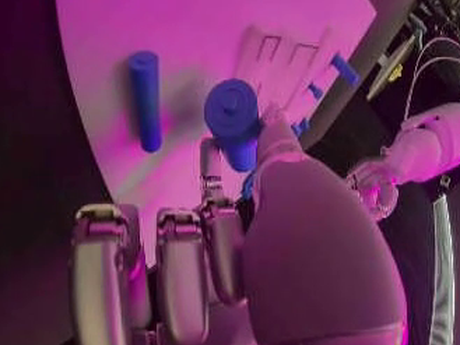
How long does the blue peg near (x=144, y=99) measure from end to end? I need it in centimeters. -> 4.8
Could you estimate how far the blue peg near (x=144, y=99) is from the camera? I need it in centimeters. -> 7.7
